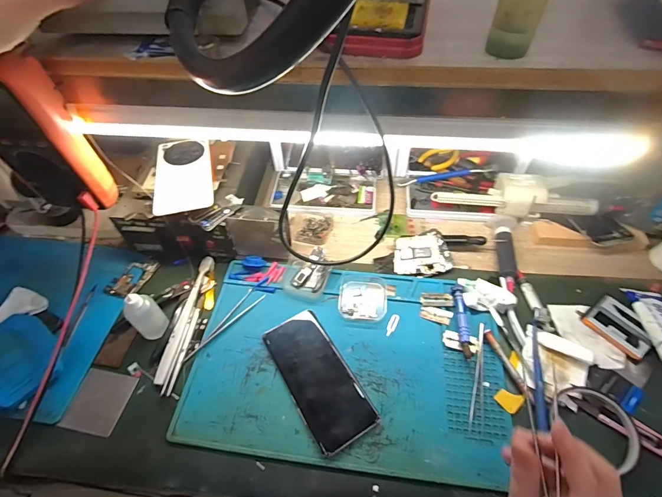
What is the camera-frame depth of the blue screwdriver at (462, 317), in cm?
46.7
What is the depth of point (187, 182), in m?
0.510
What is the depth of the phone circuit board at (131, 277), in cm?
53.8
